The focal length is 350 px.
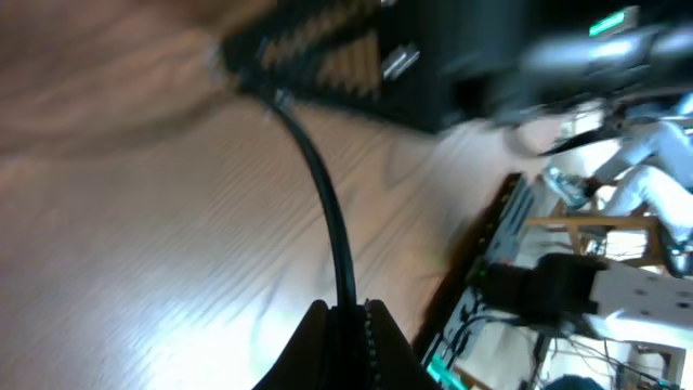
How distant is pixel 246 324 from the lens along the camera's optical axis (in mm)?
306

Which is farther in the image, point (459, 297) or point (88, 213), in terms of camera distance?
point (459, 297)

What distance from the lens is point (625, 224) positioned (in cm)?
173.9

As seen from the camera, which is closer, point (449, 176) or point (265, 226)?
point (265, 226)

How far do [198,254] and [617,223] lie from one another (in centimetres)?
209.3

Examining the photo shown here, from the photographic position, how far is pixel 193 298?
0.921ft

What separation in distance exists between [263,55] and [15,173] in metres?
0.21

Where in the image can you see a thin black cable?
(329, 207)

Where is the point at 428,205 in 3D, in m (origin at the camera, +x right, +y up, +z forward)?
(0.102, -0.013, 0.455)

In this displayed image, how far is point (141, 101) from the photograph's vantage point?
0.855 ft

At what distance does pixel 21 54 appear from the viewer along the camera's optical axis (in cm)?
22.1

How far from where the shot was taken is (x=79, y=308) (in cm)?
23.6

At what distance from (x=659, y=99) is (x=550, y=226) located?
2121mm

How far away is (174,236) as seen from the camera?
0.27 metres

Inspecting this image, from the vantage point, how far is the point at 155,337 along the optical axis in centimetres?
26.4

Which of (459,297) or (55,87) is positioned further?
(459,297)

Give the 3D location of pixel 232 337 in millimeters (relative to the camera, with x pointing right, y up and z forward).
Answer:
(-100, -121, 299)

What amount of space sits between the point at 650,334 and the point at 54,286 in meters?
0.47
